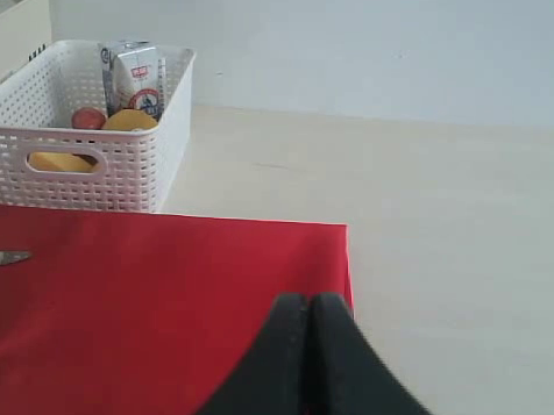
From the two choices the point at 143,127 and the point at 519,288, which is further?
the point at 143,127

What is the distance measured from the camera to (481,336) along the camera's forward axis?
39.5 centimetres

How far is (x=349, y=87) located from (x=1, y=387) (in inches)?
18.67

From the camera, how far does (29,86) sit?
0.542 m

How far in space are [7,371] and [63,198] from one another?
0.157 m

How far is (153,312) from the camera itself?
39.1cm

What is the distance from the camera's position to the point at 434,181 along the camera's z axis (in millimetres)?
567

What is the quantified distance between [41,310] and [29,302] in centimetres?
1.3

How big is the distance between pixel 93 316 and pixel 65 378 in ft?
0.159

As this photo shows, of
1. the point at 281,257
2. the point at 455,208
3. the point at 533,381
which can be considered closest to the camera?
the point at 533,381

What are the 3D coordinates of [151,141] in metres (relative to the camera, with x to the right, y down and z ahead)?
(-0.096, -0.051, 0.443)

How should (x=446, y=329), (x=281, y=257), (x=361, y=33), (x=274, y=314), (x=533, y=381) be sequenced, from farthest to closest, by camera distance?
(x=361, y=33)
(x=281, y=257)
(x=446, y=329)
(x=533, y=381)
(x=274, y=314)

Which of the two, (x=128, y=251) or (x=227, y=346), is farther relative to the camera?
(x=128, y=251)

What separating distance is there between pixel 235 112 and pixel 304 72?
95 mm

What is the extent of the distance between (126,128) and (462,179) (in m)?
0.330

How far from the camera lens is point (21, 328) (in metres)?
0.379

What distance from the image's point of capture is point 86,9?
656 millimetres

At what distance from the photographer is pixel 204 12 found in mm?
638

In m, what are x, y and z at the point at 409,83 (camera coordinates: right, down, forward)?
(0.154, -0.145, 0.656)

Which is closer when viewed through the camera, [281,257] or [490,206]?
[281,257]

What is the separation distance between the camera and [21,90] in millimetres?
527

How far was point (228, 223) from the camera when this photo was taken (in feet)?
1.518

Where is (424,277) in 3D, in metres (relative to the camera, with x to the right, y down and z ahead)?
(0.115, 0.054, 0.445)
